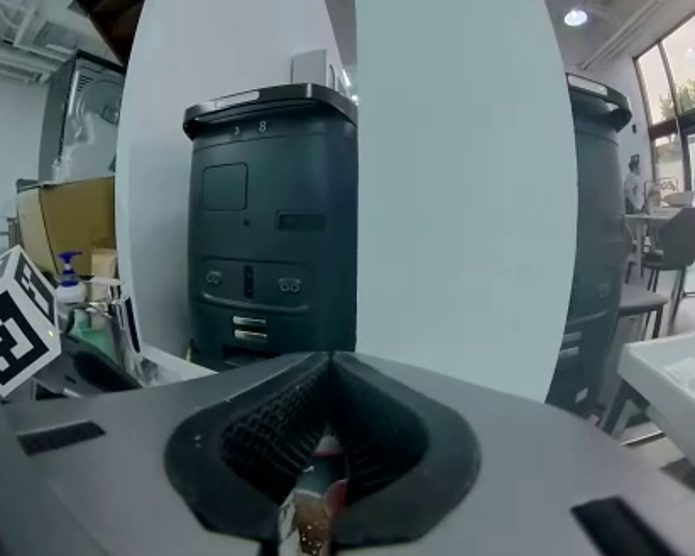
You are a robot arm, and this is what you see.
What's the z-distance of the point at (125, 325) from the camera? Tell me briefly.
It's roughly 28.4 cm from the lens.

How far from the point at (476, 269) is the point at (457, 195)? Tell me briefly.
Approximately 7.1 cm.

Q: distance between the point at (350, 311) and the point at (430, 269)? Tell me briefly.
My estimate is 47.0 cm.

